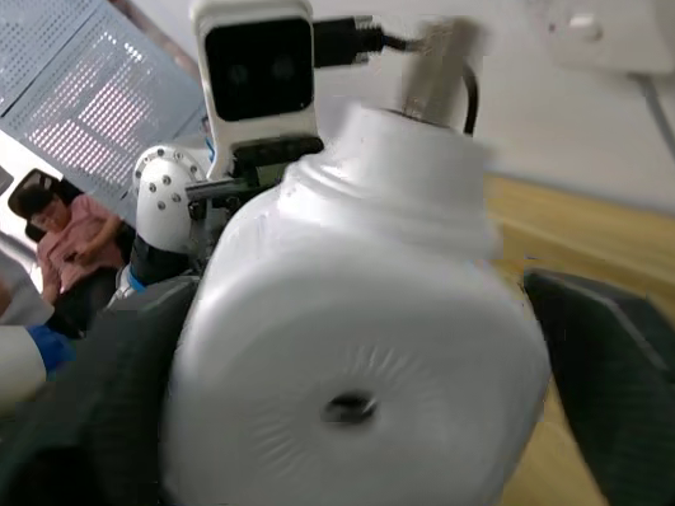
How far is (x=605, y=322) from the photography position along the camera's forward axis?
0.077m

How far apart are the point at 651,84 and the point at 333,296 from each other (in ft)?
1.076

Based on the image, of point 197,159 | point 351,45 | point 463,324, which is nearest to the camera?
point 463,324

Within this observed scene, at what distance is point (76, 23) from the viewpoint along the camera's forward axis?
122.3 centimetres

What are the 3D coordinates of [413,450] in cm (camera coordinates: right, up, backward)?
(1.3, -3.3, -8.3)

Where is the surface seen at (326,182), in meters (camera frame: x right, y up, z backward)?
(-0.002, 0.011, -0.080)

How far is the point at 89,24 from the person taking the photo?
1237mm

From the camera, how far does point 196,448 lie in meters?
0.078

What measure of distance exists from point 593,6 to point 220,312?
0.856 ft

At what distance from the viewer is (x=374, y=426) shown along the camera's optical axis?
82 mm

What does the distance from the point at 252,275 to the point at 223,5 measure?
0.151 metres

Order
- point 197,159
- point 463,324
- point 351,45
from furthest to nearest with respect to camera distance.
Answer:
point 197,159 > point 351,45 > point 463,324

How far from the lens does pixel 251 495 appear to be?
0.267ft

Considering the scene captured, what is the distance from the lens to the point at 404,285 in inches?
2.81

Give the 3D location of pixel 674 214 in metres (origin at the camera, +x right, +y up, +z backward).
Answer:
(0.273, 0.032, -0.406)

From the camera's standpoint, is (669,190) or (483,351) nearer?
(483,351)

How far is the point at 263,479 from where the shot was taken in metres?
0.081

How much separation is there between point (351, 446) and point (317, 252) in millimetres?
34

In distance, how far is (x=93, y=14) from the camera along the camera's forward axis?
1.230 meters

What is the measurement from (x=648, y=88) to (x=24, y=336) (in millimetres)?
444

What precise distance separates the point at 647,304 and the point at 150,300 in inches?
3.18

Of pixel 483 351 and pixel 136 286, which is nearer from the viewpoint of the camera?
pixel 483 351

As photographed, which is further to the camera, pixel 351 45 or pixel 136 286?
pixel 136 286
